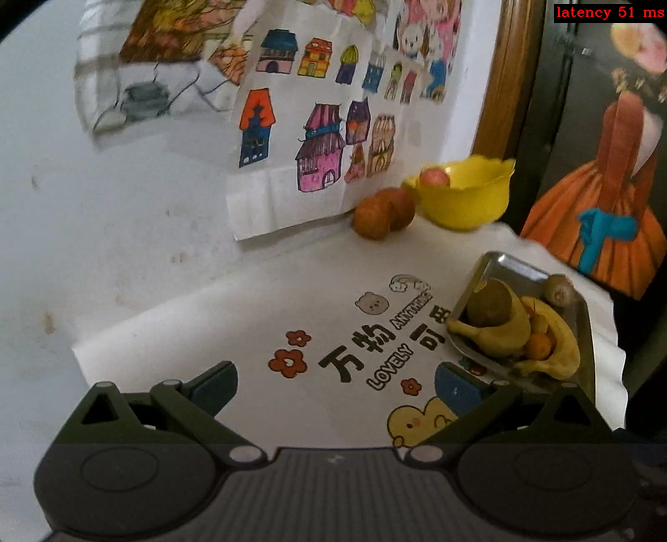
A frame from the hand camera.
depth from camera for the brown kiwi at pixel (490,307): 29.5 cm
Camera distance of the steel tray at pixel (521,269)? 46.3 cm
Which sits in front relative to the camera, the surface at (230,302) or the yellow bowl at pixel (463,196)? the surface at (230,302)
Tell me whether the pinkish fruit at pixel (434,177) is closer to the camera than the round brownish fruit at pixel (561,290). no
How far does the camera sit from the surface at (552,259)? 55.2 cm
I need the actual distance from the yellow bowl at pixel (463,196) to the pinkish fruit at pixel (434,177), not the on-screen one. 9.2 cm
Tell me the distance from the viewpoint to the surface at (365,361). 26.6 cm
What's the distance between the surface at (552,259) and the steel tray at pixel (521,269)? 18.2 cm
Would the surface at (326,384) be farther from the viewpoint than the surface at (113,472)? yes
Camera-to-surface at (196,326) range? 25.8 cm
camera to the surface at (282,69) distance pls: 24.5 cm
